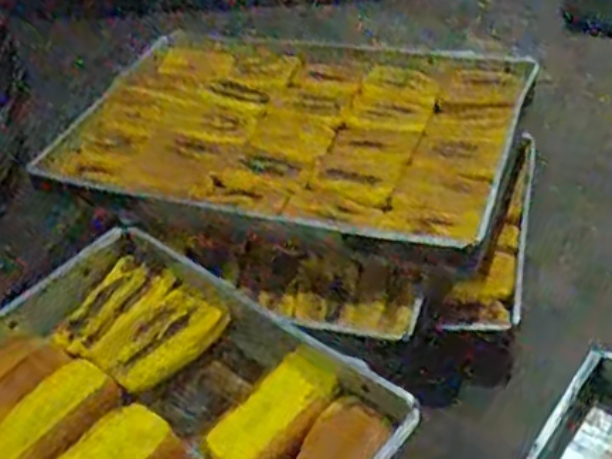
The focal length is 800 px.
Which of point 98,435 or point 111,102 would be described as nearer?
point 98,435

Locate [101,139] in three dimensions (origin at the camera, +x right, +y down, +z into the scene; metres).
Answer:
(-0.277, -0.122, 1.091)

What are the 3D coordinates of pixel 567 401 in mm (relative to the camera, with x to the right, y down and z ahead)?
(261, 172, 790)

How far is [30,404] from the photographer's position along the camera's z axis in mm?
677

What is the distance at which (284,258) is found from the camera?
91.5cm

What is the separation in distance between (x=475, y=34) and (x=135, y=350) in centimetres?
94.9

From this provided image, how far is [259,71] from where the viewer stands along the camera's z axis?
48.24 inches

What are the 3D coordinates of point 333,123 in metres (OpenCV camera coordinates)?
(0.038, -0.144, 1.087)

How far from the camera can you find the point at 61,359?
0.737 m

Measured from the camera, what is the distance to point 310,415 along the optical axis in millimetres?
641

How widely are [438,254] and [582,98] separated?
0.530 metres

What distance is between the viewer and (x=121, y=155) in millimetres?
1071

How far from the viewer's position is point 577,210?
3.378 feet

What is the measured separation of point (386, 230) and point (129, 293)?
29.4cm

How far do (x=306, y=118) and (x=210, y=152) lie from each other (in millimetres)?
148

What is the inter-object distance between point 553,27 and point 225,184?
0.717 metres

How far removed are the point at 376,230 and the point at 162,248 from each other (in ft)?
0.808

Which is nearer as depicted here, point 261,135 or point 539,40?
point 261,135

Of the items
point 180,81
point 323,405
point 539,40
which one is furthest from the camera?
point 539,40

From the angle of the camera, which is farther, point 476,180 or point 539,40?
point 539,40

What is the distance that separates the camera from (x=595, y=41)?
4.509ft

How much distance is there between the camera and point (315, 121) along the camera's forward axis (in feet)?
3.597

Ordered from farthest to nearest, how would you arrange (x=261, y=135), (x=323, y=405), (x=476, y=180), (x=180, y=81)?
(x=180, y=81)
(x=261, y=135)
(x=476, y=180)
(x=323, y=405)
